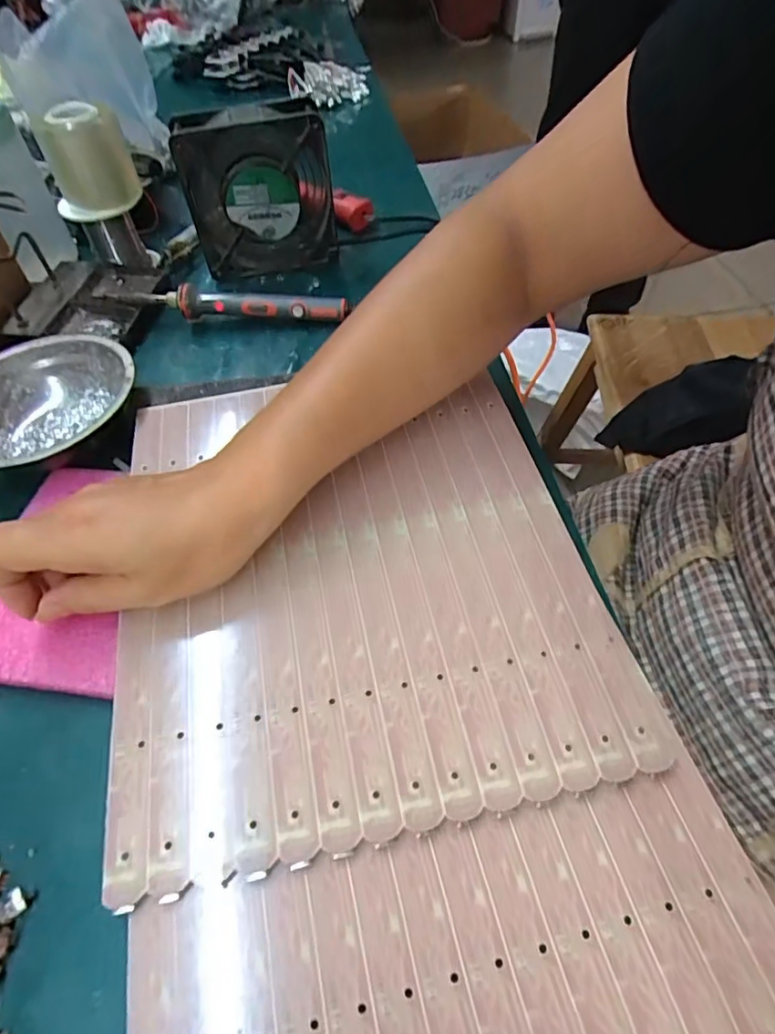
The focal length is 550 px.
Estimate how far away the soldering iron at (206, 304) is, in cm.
45.9
